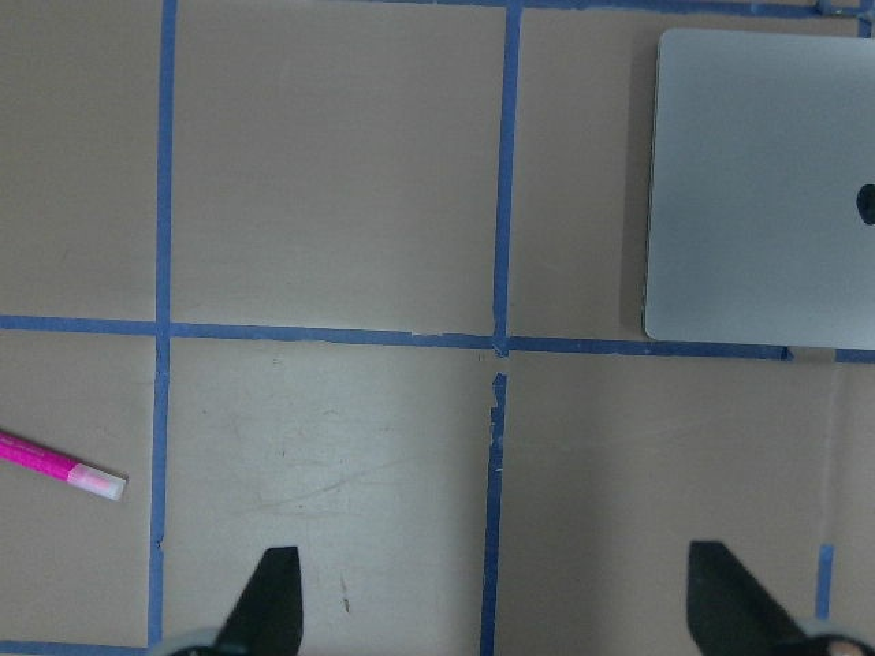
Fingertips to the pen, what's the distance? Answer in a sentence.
From the fingertips, the distance to the pen comes to 425 millimeters.
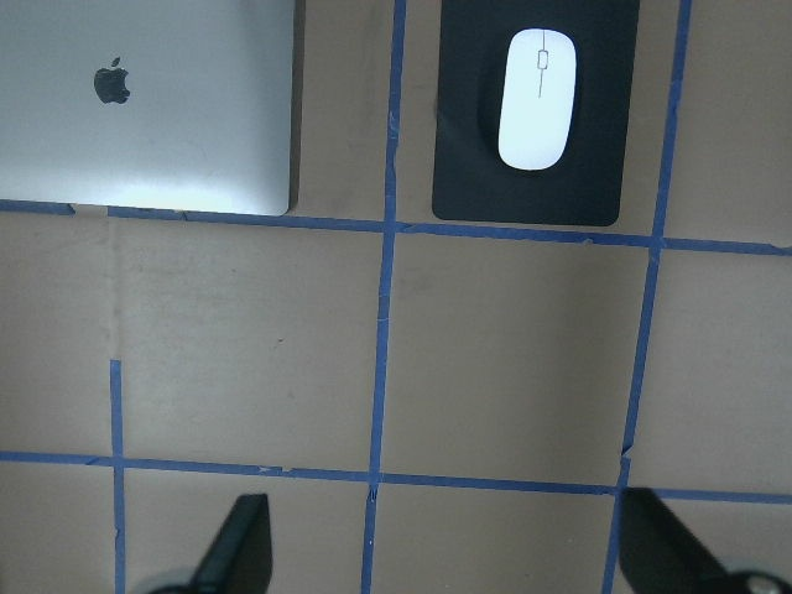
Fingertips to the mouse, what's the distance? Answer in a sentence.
From the fingertips, the distance to the mouse comes to 401 millimeters.
